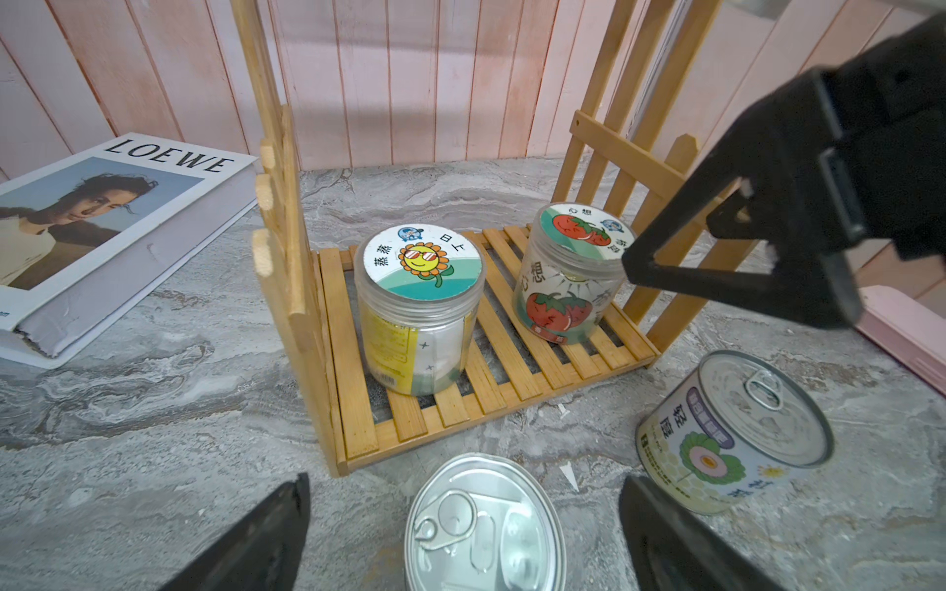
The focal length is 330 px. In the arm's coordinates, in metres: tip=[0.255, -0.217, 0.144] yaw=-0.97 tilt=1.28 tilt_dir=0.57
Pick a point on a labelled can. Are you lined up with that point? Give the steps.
Labelled can: at (737, 434)
Going straight down, the gripper lands at: (443, 554)
Gap right in the picture ~ 0.159 m
Gap up in the picture ~ 0.052 m
Picture right, in the arm's axes = (cos(yaw), sin(yaw)) = (cos(-0.97), sin(-0.97)) = (0.565, -0.825)
Picture up, in the arm's axes = (-sin(yaw), cos(yaw)) = (0.825, 0.565)
Move = gap right * picture right + gap up * picture up = 0.159 * (0.565, -0.825) + 0.052 * (0.825, 0.565) = (0.133, -0.102) m
Goal = tip + move = (0.255, -0.217) + (0.133, -0.102) = (0.388, -0.319) m
Length of the move = sqrt(0.133**2 + (-0.102)**2) = 0.168 m
Lined up (within 0.02 m)? 0.168 >= 0.02, so no
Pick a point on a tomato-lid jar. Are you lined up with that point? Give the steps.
Tomato-lid jar: at (573, 272)
Going straight down, the gripper lands at: (443, 554)
Gap right in the picture ~ 0.083 m
Gap up in the picture ~ 0.153 m
Picture right, in the arm's axes = (cos(yaw), sin(yaw)) = (cos(-0.97), sin(-0.97)) = (0.565, -0.825)
Picture up, in the arm's axes = (-sin(yaw), cos(yaw)) = (0.825, 0.565)
Move = gap right * picture right + gap up * picture up = 0.083 * (0.565, -0.825) + 0.153 * (0.825, 0.565) = (0.173, 0.018) m
Goal = tip + move = (0.255, -0.217) + (0.173, 0.018) = (0.428, -0.199) m
Length of the move = sqrt(0.173**2 + 0.018**2) = 0.174 m
Lined up (within 0.02 m)? 0.174 >= 0.02, so no
